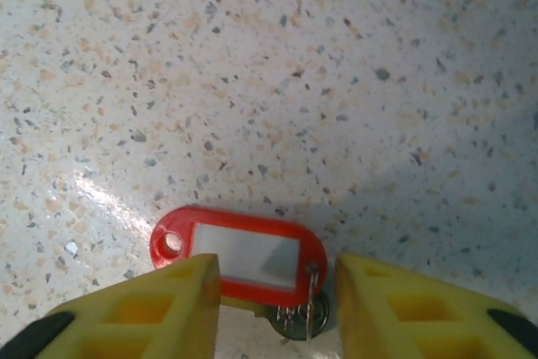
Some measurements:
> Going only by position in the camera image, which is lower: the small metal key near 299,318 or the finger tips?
the small metal key near 299,318
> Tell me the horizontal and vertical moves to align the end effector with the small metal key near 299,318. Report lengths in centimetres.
right by 0.6, then down by 1.7
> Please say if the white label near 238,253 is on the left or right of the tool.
left
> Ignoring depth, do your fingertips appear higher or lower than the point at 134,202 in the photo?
lower
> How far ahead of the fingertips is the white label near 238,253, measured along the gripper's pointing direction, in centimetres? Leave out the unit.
0.9
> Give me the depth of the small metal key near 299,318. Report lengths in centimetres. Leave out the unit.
10.0
